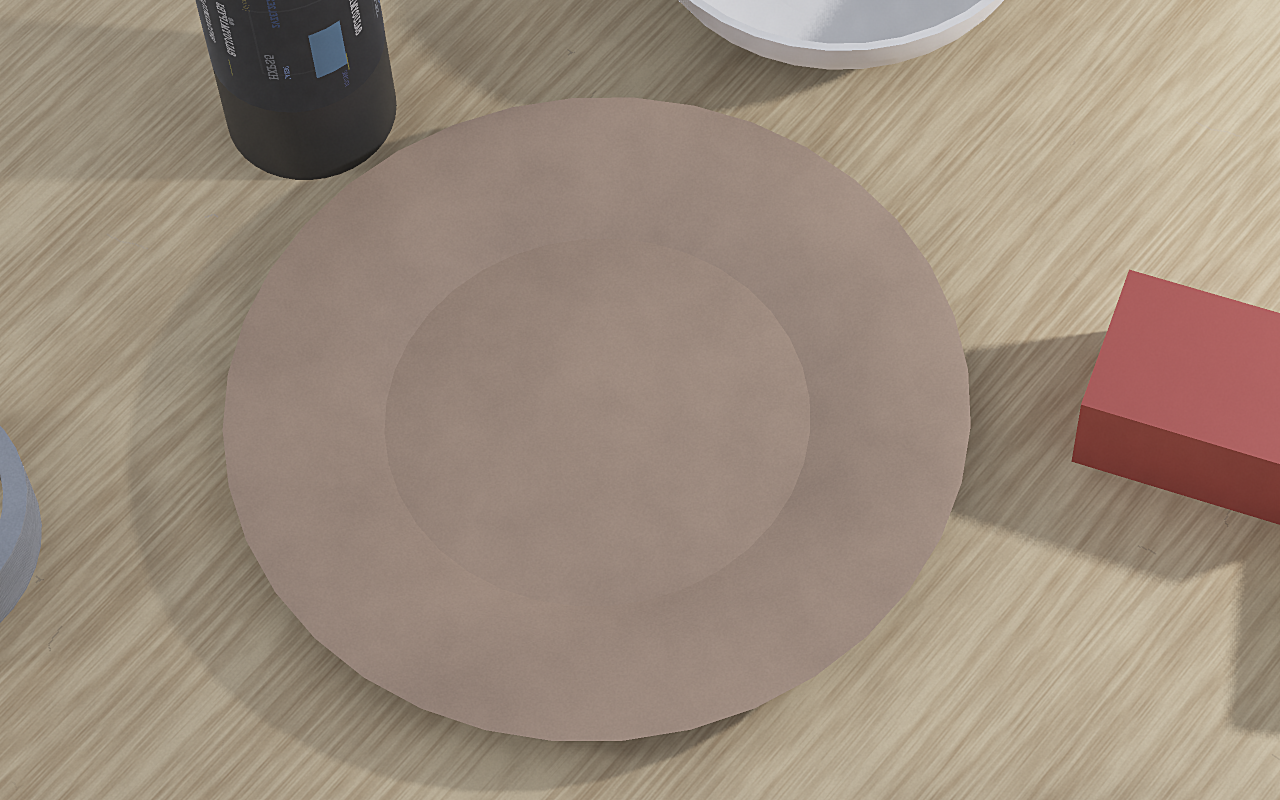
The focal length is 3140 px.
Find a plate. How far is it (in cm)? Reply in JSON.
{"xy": [596, 419], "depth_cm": 103.1}
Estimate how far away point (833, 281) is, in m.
1.05
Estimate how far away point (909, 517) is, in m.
1.00
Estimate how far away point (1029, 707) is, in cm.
97.8
